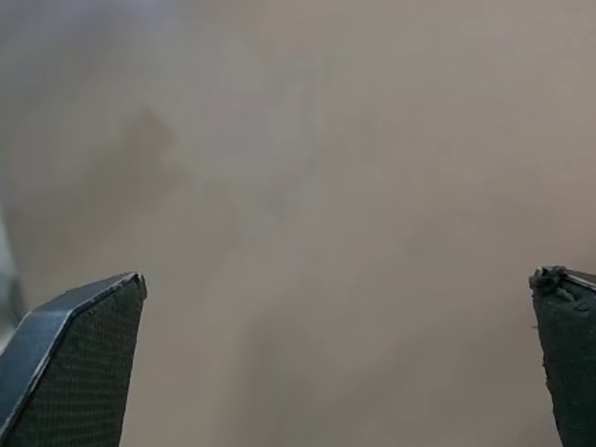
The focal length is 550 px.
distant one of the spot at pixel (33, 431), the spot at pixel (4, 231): The spot at pixel (4, 231).
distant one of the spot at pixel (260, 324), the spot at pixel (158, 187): The spot at pixel (158, 187).
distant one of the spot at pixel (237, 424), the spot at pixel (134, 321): The spot at pixel (237, 424).
